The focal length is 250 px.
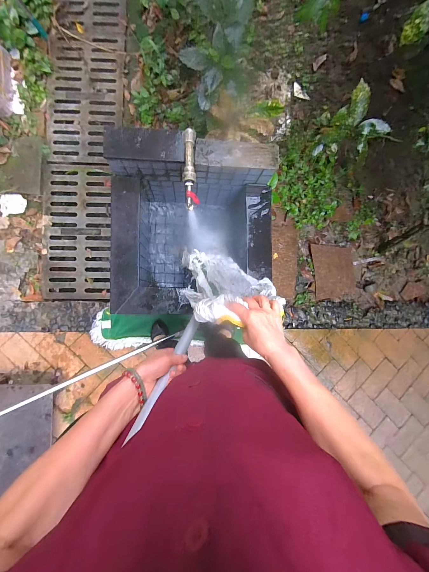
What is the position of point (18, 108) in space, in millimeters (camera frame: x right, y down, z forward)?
(-933, -847, 1190)

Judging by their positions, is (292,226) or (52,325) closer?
(52,325)

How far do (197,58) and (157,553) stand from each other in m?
1.118

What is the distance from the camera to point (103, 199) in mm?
1277

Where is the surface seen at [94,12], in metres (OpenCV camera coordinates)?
(-0.607, -1.383, 1.261)

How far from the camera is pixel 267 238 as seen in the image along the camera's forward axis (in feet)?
3.242

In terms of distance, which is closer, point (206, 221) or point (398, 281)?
point (206, 221)

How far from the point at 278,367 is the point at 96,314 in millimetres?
1047

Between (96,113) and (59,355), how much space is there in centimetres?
120.2

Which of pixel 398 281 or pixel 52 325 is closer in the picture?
pixel 52 325

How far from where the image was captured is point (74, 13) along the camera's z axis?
1253 millimetres

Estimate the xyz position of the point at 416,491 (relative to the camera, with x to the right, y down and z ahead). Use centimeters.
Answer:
(112.9, 114.8, 139.4)

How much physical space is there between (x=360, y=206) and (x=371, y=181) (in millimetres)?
161

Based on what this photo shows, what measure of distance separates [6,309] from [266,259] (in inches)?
47.66

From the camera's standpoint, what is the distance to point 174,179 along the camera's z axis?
0.975 metres

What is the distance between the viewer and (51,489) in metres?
0.298

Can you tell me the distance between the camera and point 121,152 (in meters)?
0.800

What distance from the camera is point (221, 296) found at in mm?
542

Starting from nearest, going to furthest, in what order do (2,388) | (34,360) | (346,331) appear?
1. (2,388)
2. (34,360)
3. (346,331)

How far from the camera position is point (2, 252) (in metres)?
1.175

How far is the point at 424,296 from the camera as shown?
144.5cm

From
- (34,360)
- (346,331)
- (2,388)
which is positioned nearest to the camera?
(2,388)

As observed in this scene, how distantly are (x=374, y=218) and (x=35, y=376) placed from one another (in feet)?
6.194
